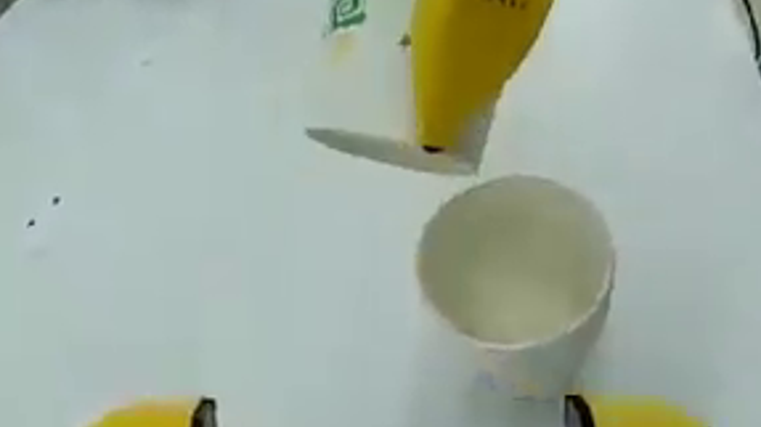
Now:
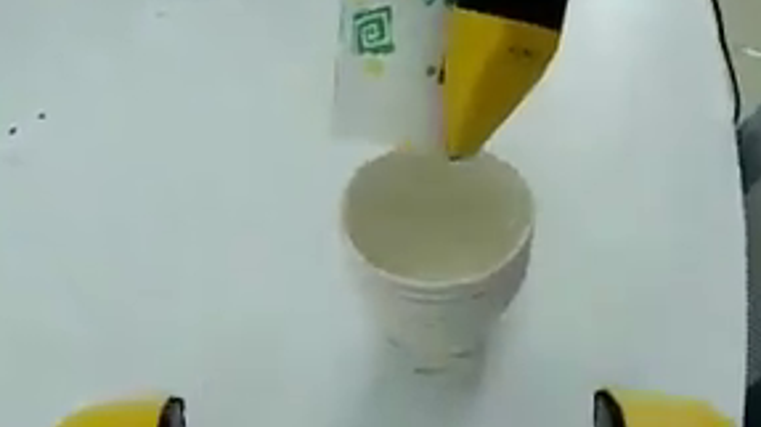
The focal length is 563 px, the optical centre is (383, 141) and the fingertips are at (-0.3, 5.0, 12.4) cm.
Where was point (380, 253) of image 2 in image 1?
[444, 289]
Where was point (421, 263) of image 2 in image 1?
[486, 289]
